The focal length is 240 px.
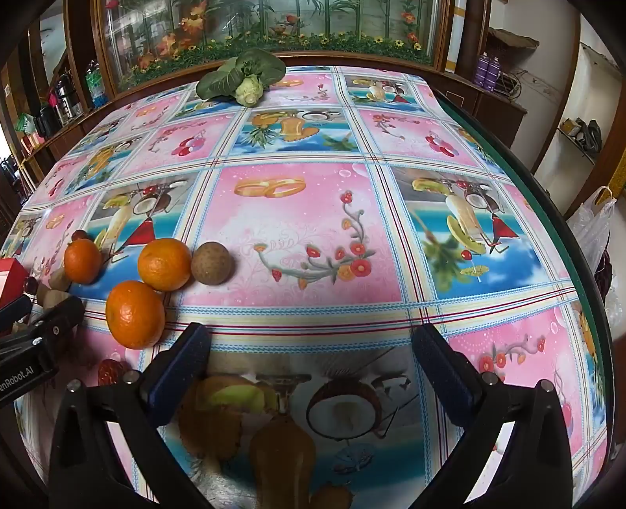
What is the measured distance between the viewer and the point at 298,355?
0.331 feet

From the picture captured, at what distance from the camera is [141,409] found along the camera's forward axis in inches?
1.75

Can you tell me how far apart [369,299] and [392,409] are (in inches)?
2.18

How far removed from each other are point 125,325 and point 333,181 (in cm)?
15.8

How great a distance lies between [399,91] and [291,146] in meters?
0.27

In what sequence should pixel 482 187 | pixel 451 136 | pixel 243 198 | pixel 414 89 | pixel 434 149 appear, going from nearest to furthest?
pixel 243 198 < pixel 482 187 < pixel 434 149 < pixel 451 136 < pixel 414 89

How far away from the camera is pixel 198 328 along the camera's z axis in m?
0.09

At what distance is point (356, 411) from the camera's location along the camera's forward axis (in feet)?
0.28

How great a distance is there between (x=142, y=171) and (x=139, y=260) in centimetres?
15.6

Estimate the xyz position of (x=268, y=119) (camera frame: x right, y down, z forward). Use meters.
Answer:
(-0.052, -0.159, 0.249)

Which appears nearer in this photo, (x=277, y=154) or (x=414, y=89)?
(x=277, y=154)

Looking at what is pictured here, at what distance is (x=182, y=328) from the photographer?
106 millimetres

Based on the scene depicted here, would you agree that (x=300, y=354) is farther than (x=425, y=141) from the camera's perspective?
No

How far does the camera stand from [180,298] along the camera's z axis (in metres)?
0.12

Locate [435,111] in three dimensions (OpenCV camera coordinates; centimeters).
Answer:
(19.9, -23.4, 30.7)

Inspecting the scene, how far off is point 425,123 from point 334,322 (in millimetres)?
292

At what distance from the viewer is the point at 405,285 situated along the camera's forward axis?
12.3cm

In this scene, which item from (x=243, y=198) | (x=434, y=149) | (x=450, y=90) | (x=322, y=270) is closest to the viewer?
(x=322, y=270)

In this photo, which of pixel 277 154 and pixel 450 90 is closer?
pixel 277 154

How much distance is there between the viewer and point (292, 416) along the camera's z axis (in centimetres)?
8.4

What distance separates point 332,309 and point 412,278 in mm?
48

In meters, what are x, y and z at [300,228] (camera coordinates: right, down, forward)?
(-0.007, -0.016, 0.145)

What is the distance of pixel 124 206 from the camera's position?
161 mm
